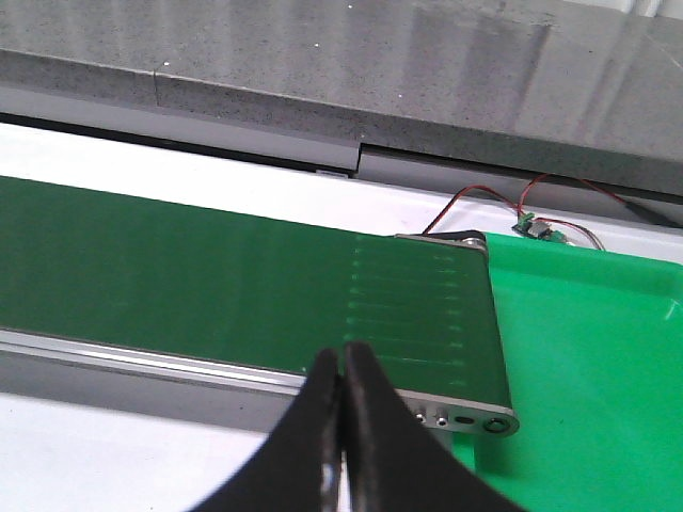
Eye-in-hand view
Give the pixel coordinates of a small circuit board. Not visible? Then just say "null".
(540, 226)
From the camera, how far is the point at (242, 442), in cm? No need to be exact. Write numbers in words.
Thirty-six centimetres
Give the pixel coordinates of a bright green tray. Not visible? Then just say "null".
(598, 362)
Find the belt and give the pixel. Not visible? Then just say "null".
(212, 278)
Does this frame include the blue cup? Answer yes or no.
No
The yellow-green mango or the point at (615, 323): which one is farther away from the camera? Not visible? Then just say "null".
null
